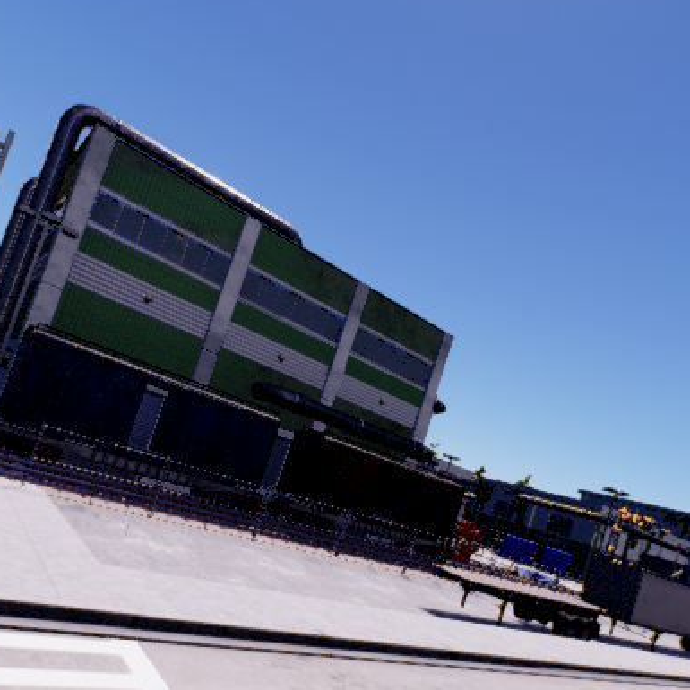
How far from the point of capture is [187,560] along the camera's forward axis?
15.9 m

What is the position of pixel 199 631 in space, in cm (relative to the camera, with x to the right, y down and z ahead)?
(-257, 507, 937)

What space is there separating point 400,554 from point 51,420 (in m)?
20.3

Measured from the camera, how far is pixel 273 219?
33.5m

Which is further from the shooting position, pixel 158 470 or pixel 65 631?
pixel 158 470

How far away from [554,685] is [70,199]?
26.5 m

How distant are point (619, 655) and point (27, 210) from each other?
29616mm

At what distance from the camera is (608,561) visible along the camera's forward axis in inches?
1121

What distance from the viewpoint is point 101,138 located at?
89.5 ft

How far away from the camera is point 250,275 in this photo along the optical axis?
32.0 m

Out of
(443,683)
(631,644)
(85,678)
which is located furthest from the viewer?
(631,644)

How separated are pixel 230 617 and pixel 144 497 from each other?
1266 centimetres

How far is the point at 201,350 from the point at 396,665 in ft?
70.1

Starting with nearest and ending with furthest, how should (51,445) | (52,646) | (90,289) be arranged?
(52,646) → (51,445) → (90,289)

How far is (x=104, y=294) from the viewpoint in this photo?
27279 mm

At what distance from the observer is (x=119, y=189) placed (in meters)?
27.9

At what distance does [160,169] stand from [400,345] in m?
17.7

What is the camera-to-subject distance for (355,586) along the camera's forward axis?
20.1 meters

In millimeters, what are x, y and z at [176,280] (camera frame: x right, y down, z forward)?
(-8530, -3066, 29381)

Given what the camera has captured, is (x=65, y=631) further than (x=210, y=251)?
No

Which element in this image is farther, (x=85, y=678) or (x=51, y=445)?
(x=51, y=445)

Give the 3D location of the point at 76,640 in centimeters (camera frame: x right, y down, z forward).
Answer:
(-394, 432, 766)

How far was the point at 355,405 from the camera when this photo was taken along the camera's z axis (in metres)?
36.0
